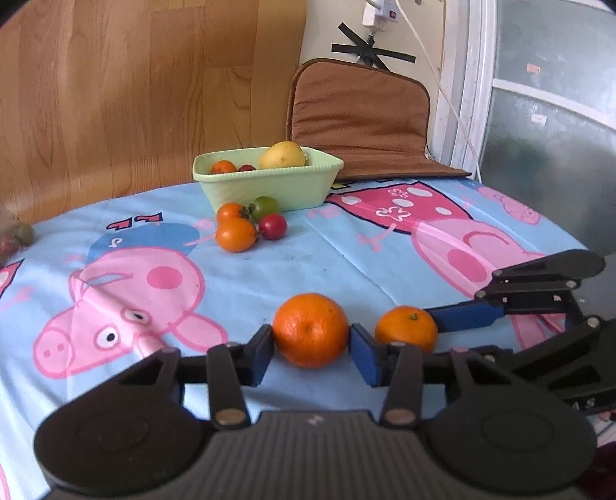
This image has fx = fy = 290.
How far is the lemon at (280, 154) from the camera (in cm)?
40.2
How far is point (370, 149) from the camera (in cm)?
58.3
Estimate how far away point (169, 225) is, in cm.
28.6
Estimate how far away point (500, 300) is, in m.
0.149
